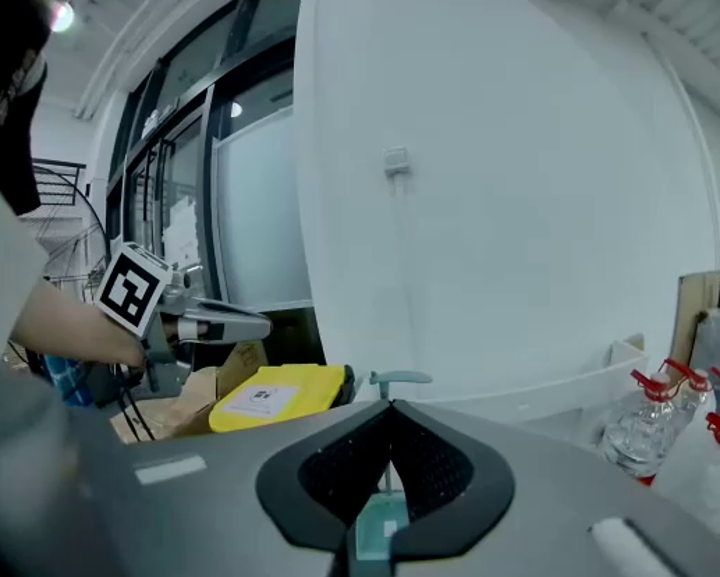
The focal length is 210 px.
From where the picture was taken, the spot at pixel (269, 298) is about 1264 mm away.
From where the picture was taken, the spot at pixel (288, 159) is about 1104 mm away.
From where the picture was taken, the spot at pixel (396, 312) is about 709 mm away.
